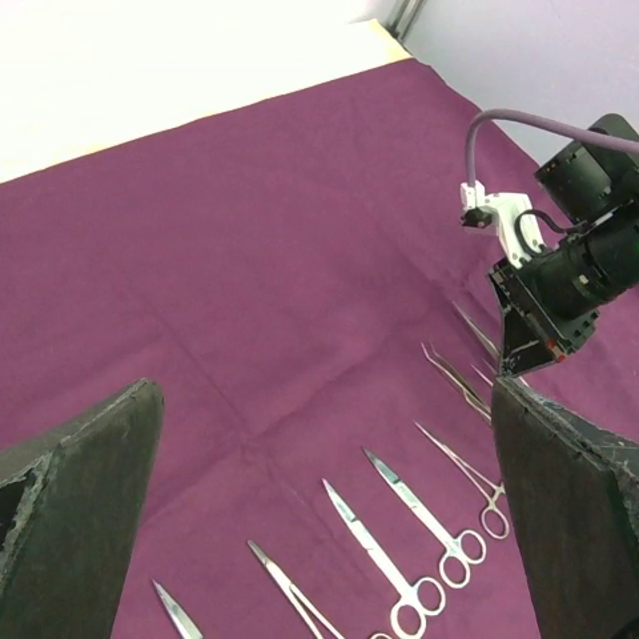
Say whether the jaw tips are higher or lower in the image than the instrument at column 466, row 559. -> higher
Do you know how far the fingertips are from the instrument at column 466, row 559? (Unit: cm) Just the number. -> 38.8
